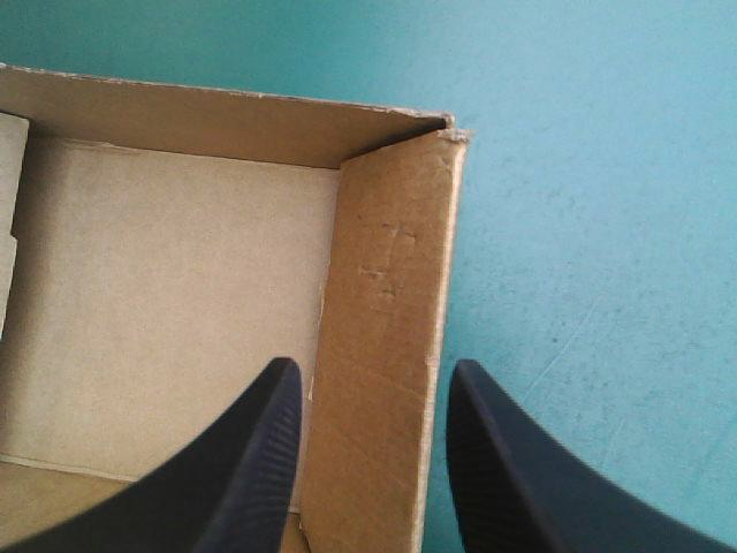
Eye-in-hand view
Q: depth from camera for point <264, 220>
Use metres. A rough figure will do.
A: The camera is 0.30 m from point <264, 220>.
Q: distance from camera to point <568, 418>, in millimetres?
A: Roughly 279 mm from the viewpoint.
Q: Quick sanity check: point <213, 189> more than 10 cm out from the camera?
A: yes
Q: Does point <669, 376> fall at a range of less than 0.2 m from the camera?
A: no
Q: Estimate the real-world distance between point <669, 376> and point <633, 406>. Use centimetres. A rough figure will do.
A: ~2 cm
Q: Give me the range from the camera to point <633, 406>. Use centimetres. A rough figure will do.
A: I'd say 28 cm.
